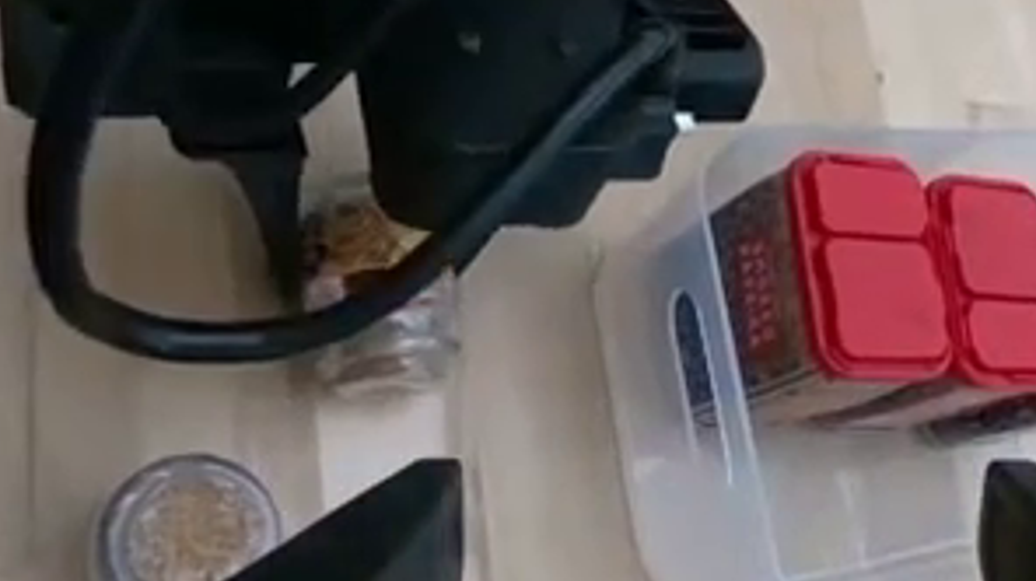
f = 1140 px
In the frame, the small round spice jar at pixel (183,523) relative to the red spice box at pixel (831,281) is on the left.
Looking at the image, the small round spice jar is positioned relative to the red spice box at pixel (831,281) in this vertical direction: down.
